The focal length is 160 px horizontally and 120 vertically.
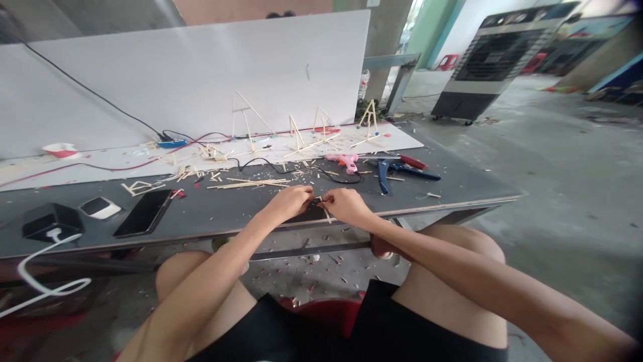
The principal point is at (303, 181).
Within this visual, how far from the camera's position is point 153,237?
36.7cm

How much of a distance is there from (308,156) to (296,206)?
0.30 meters

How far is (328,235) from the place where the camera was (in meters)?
1.05

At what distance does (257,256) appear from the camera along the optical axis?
748 mm

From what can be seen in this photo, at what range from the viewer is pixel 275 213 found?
12.01 inches

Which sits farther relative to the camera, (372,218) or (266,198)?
(266,198)

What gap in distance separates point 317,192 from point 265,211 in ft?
0.53

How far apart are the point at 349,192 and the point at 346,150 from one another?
1.031 ft

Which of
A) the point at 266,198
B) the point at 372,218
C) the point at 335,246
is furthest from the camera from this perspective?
the point at 335,246

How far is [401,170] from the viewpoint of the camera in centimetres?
46.2

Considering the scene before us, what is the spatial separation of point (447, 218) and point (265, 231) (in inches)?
25.08

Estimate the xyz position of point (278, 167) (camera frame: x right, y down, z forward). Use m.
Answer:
(-0.083, -0.061, 0.527)

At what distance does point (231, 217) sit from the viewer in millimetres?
382

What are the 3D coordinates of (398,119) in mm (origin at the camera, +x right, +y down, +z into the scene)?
(427, -368, 723)

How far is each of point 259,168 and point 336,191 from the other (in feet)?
1.01

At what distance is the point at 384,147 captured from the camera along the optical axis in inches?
22.32

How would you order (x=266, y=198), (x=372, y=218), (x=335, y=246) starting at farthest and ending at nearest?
1. (x=335, y=246)
2. (x=266, y=198)
3. (x=372, y=218)

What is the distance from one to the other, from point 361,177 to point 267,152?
0.35 metres

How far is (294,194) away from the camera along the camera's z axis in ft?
1.04

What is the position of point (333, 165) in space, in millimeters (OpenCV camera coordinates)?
(95, -64, 510)

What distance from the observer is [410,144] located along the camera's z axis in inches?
22.30

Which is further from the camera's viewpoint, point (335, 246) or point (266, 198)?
point (335, 246)
